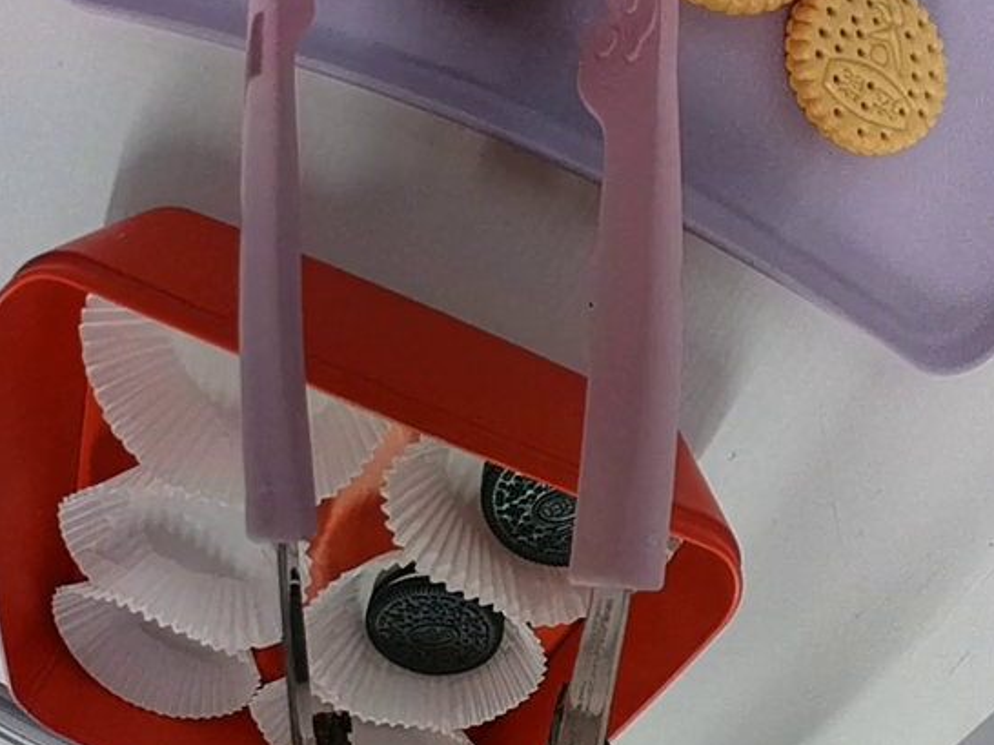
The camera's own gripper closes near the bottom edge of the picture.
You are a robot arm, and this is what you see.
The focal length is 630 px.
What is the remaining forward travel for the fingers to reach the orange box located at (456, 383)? 2.3 inches
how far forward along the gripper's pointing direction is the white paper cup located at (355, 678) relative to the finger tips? 3.2 inches
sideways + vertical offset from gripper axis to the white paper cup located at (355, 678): left by 1.2 inches, then down by 3.1 inches
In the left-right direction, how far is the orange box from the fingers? right by 0.1 inches
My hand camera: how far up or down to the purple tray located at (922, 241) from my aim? up by 2.9 inches
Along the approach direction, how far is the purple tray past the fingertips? 3.4 inches
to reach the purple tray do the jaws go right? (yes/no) yes
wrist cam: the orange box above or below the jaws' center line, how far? up by 1.5 inches
